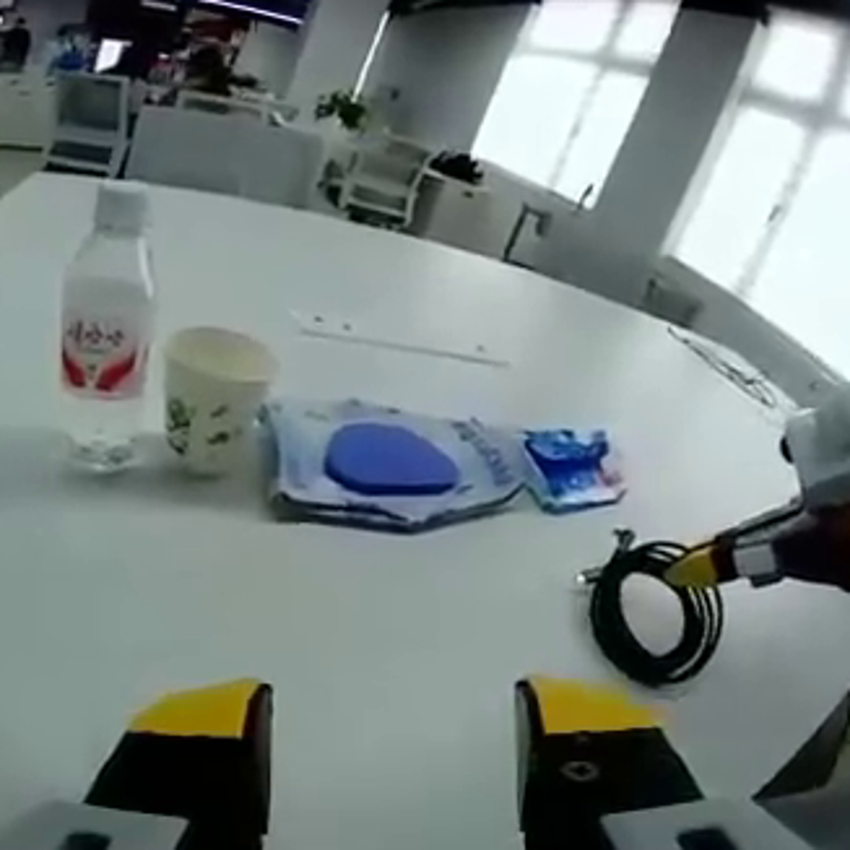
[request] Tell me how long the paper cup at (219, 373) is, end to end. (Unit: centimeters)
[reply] Approx. 10 centimeters
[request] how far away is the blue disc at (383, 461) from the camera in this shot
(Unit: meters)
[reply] Approx. 0.41 meters
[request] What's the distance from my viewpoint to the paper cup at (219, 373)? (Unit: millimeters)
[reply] Approx. 303 millimeters
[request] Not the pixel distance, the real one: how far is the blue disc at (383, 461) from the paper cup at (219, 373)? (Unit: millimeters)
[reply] Approx. 150 millimeters
